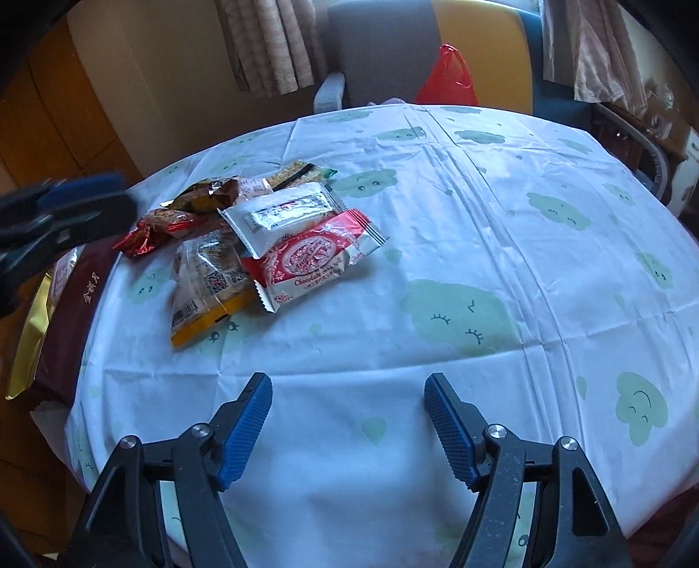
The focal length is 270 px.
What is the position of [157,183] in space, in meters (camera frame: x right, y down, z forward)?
(-0.362, -0.233, 0.378)

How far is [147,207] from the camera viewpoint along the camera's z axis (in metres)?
0.315

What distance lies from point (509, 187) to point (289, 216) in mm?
196

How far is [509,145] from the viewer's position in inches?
9.59

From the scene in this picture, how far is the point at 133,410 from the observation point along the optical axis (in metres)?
0.137

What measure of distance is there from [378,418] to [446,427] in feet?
0.131

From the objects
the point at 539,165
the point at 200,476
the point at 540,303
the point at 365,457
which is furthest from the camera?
the point at 539,165

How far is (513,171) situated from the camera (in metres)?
0.212

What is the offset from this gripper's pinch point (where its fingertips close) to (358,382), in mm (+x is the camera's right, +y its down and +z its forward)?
(4, 2, 1)

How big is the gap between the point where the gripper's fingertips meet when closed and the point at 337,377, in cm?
0.8

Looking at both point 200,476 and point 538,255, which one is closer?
point 200,476

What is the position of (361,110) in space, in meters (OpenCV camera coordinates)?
(0.022, -0.318, 0.354)

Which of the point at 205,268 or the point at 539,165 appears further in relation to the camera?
the point at 539,165

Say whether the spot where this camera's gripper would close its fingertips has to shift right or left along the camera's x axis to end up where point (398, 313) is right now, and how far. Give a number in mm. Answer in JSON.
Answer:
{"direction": "right", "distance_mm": 27}

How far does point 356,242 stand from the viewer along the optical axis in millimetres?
167

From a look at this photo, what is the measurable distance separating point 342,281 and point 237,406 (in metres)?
0.103

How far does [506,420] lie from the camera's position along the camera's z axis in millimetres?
104

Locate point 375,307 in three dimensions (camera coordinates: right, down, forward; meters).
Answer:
(0.016, 0.001, 0.153)

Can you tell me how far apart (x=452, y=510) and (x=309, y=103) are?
1427mm

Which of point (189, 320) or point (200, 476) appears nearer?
point (200, 476)

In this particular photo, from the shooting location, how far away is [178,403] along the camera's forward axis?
13.7 cm

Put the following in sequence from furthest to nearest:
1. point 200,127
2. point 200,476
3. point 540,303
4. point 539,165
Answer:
1. point 200,127
2. point 539,165
3. point 540,303
4. point 200,476

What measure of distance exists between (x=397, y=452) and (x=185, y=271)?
0.547 feet

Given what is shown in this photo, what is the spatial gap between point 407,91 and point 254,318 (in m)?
1.017

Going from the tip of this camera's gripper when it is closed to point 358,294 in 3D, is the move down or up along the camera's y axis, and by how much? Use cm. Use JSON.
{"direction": "up", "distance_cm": 4.3}

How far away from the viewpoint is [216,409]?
132 mm

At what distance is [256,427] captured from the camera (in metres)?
0.097
